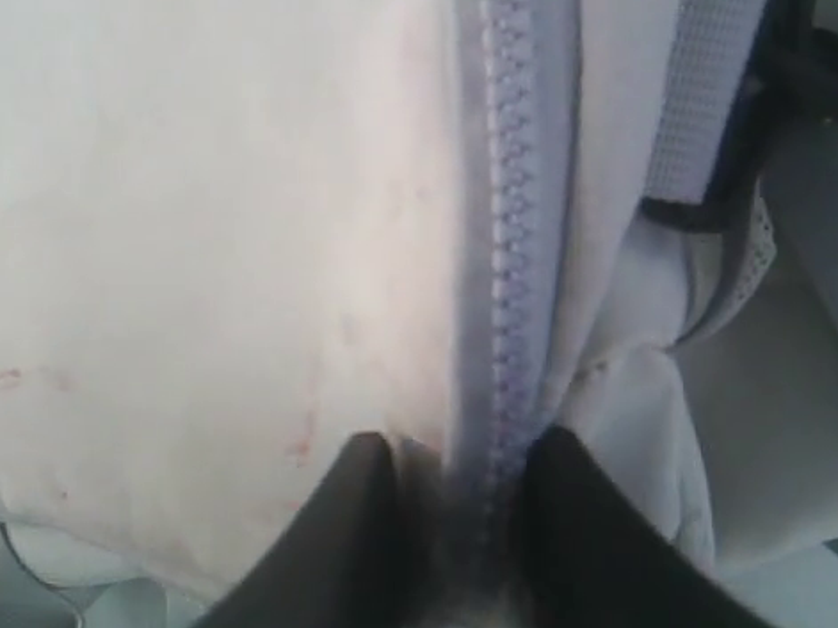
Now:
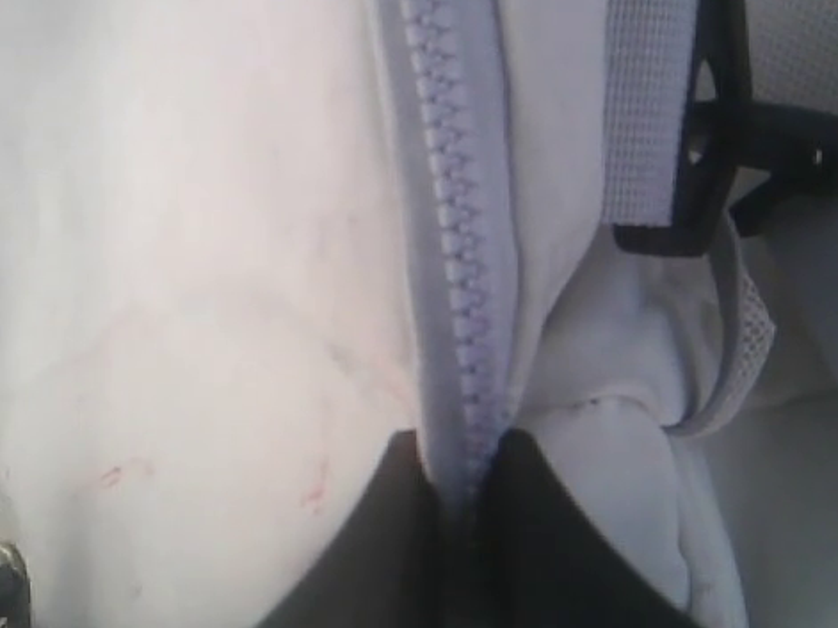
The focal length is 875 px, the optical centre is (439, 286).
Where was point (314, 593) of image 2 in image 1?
on the gripper
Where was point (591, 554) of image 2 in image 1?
on the gripper
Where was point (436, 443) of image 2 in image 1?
moved
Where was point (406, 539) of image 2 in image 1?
on the gripper
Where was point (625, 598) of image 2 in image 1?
on the gripper
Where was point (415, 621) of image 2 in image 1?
on the gripper
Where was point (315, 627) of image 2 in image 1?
on the gripper
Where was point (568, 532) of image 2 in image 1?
on the gripper
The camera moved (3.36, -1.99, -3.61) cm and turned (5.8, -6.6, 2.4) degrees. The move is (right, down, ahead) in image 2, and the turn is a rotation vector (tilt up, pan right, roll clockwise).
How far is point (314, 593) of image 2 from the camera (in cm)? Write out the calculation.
In image 1: it moves with the camera, so can't triangulate
Depth ≈ 8.0 cm
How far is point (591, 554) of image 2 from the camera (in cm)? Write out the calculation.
In image 1: it moves with the camera, so can't triangulate
Depth ≈ 8.5 cm
